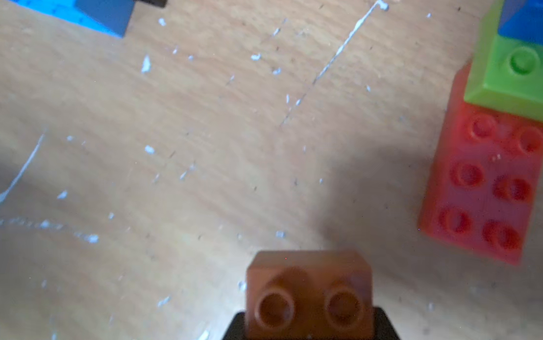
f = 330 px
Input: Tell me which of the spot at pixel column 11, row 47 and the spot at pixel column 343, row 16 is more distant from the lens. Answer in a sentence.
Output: Of the spot at pixel column 11, row 47 and the spot at pixel column 343, row 16, the camera is farther from the spot at pixel column 11, row 47.
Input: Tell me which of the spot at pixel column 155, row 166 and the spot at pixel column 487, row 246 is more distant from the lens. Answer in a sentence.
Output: Of the spot at pixel column 155, row 166 and the spot at pixel column 487, row 246, the camera is farther from the spot at pixel column 155, row 166.
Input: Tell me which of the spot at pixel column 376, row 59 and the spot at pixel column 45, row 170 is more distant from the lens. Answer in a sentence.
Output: Of the spot at pixel column 376, row 59 and the spot at pixel column 45, row 170, the camera is farther from the spot at pixel column 45, row 170.
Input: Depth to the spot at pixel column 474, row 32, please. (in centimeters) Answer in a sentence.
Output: Seen from the camera, the spot at pixel column 474, row 32 lies at a depth of 13.2 cm.
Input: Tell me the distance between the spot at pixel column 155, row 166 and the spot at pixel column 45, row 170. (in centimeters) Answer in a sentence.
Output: The distance of the spot at pixel column 155, row 166 from the spot at pixel column 45, row 170 is about 5.8 cm.
